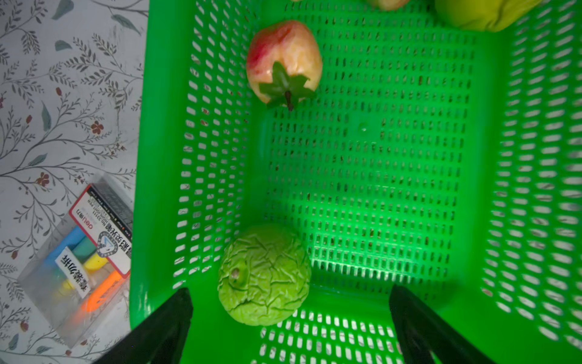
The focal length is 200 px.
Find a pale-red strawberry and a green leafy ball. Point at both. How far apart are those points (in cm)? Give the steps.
Pale-red strawberry: at (283, 60), depth ≈ 14.5 cm
Green leafy ball: at (264, 274), depth ≈ 13.6 cm
Difference in the image plane ≈ 13.9 cm
Depth difference = 14.5 − 13.6 = 0.9 cm
Distance = √(difference in the image plane² + depth difference²) = √(13.9² + 0.9²) = 13.9 cm
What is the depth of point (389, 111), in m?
0.182
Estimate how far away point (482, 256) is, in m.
0.167
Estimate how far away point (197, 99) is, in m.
0.129
